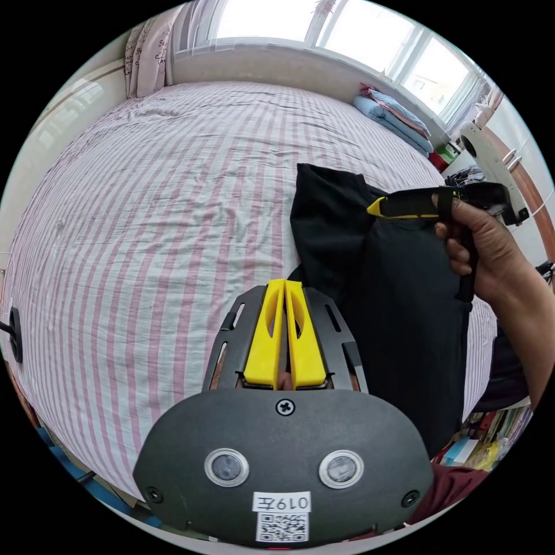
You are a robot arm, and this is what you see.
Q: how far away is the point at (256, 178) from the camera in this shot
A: About 260 mm
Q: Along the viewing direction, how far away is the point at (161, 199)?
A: About 212 mm
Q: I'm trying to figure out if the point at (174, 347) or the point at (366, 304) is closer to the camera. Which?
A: The point at (174, 347)
